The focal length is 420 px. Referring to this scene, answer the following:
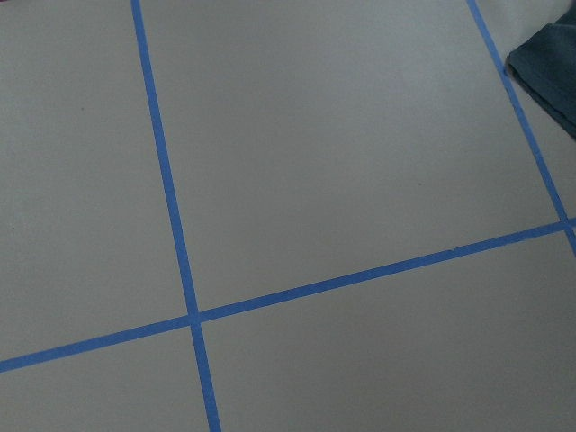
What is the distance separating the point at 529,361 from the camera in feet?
1.346

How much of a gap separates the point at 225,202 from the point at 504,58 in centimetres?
37.5

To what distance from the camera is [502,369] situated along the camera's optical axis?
40.7 cm

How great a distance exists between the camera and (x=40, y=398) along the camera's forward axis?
0.375 m

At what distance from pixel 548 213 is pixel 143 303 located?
43.3cm

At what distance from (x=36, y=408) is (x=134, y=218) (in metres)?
0.191

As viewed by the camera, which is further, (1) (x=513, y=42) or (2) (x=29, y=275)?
(1) (x=513, y=42)

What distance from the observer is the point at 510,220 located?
1.468 ft

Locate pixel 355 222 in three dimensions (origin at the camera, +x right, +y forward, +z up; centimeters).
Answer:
(6.9, 43.6, -0.5)

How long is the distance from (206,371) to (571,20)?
591 millimetres

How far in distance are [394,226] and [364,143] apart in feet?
0.320

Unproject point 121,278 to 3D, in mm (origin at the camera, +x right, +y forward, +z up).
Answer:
(-162, 406, -58)

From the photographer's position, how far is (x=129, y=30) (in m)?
0.478

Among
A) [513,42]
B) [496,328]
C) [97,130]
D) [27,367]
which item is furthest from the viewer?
[513,42]

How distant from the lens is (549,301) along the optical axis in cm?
42.7

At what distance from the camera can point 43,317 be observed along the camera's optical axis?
0.393 meters

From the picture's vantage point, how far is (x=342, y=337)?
406 millimetres

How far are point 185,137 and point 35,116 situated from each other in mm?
161

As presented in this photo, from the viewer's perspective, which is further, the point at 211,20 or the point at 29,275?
the point at 211,20

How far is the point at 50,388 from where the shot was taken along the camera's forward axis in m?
0.378

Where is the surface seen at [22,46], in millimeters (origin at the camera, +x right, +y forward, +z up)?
(-296, 464, 192)

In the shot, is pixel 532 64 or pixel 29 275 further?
pixel 532 64

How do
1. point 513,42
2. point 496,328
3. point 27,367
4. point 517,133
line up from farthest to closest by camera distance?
point 513,42
point 517,133
point 496,328
point 27,367
